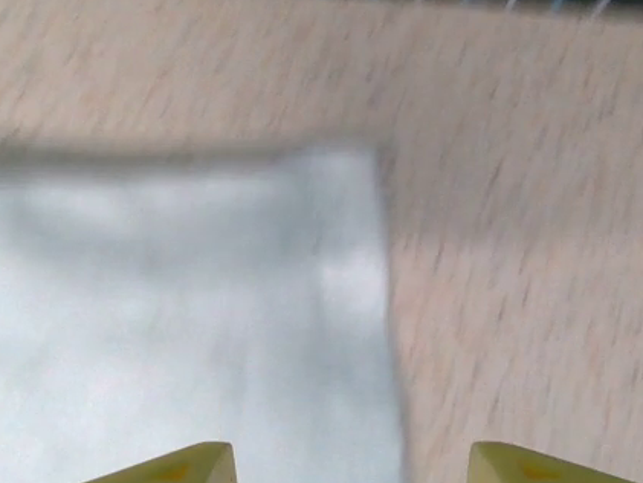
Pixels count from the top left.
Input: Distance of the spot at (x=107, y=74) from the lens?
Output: Estimated at 20.6 centimeters.
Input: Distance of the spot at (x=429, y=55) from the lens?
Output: Estimated at 22.2 centimeters.
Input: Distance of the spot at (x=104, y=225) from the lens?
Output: Estimated at 19.3 centimeters.
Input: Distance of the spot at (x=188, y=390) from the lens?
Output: Estimated at 18.3 centimeters.
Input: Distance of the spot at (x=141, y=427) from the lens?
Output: Estimated at 17.9 centimeters.
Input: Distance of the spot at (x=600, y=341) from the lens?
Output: Estimated at 20.2 centimeters.
